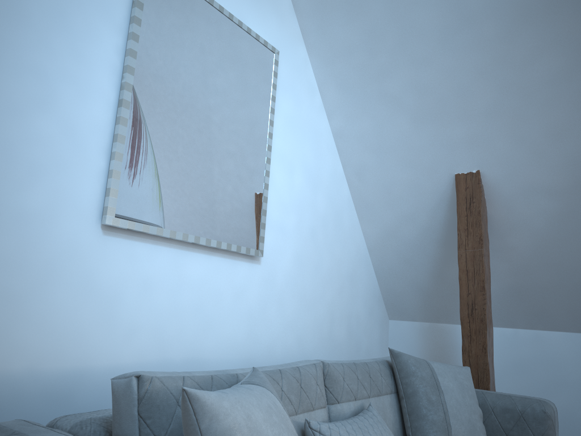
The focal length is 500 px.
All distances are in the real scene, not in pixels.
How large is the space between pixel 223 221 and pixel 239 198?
6.6 inches

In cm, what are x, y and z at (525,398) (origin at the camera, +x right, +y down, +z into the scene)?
(118, 91, 253)

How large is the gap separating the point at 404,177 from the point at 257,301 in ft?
4.36

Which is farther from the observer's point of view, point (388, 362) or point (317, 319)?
point (317, 319)

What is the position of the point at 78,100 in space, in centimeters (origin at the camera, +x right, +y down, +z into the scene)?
(-78, -43, 186)

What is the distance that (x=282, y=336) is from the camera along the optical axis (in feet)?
9.28

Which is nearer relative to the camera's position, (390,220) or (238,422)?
(238,422)

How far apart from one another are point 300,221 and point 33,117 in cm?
166

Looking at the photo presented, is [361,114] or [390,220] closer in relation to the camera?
[361,114]

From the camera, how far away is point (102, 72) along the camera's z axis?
1.95m

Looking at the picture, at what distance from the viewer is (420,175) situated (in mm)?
3244

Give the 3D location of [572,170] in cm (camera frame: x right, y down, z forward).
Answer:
(156, -26, 278)

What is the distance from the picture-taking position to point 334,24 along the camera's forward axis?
3017mm

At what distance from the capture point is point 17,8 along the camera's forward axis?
1.69 meters

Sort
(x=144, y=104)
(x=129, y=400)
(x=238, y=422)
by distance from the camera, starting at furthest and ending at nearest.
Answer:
1. (x=144, y=104)
2. (x=129, y=400)
3. (x=238, y=422)

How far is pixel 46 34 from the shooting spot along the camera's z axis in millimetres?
1772

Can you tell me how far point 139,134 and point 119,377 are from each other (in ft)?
3.42

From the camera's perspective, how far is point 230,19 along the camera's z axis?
100.0 inches

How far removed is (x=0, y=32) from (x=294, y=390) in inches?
61.2

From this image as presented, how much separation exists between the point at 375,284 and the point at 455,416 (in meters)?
1.59

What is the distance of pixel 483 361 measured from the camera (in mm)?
2988

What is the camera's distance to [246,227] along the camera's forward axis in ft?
8.41

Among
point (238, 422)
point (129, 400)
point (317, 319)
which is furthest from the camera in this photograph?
point (317, 319)
